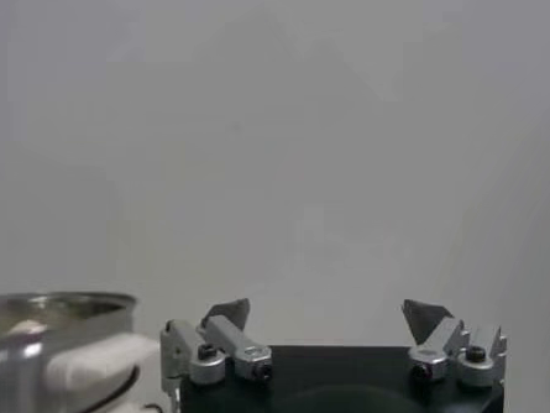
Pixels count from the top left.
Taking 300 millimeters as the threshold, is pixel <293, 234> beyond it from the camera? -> yes
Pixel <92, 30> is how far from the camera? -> 751 millimeters
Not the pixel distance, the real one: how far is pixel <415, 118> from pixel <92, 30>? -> 588 millimeters
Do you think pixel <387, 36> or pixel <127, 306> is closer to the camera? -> pixel <127, 306>
